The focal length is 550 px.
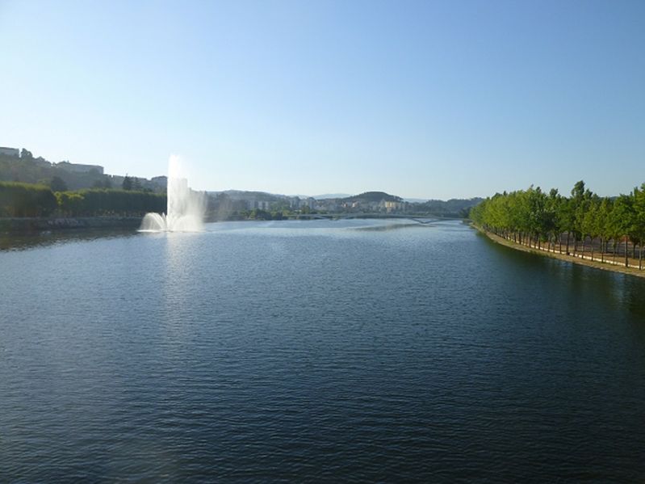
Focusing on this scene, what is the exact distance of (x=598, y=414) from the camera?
22242mm

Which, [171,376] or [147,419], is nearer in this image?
[147,419]

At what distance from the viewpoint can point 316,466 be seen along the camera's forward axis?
18139 mm

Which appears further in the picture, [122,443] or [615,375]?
[615,375]

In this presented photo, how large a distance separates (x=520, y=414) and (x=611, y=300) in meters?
29.0

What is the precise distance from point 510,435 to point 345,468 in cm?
672

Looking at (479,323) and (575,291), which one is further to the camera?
(575,291)

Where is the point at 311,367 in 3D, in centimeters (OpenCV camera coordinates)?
(-57, 635, 2770)

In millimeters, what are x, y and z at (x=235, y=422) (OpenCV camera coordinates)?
(-3389, 7032, 21246)

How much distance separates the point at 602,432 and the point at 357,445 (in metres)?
9.43

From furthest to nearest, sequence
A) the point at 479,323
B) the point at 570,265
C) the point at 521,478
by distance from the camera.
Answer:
1. the point at 570,265
2. the point at 479,323
3. the point at 521,478

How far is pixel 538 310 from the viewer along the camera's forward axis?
4264 cm

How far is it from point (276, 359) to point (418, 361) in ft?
24.6

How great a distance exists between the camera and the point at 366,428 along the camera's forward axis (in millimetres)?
20844

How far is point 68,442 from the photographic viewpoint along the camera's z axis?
1949 centimetres

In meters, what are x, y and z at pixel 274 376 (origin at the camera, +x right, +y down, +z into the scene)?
(-2.34, 6.47, 26.36)

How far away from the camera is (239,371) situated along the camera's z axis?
27.0 m

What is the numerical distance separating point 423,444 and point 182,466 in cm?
840

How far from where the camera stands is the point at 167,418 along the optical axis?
70.9ft

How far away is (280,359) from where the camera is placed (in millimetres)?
28904

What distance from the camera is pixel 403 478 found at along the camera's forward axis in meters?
17.5

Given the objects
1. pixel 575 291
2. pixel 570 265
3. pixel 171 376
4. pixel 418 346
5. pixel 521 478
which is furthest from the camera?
pixel 570 265

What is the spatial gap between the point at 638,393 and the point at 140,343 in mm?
25802
